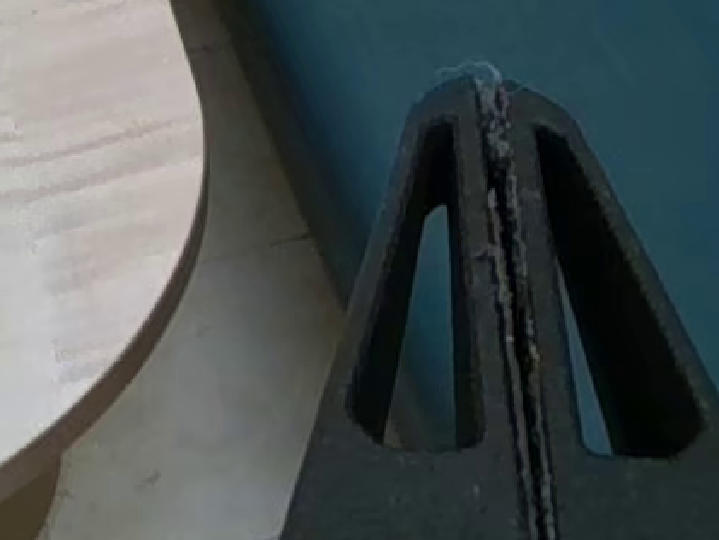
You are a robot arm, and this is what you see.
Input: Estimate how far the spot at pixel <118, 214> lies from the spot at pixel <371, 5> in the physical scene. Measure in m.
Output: About 0.531 m
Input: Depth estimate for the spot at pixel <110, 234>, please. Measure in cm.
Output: About 37.6 cm
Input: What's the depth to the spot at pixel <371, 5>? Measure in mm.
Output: About 867 mm
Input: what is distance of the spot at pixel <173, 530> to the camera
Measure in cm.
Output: About 104.8 cm
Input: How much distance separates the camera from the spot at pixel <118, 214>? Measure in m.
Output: About 0.381 m
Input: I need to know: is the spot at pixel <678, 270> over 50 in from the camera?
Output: No
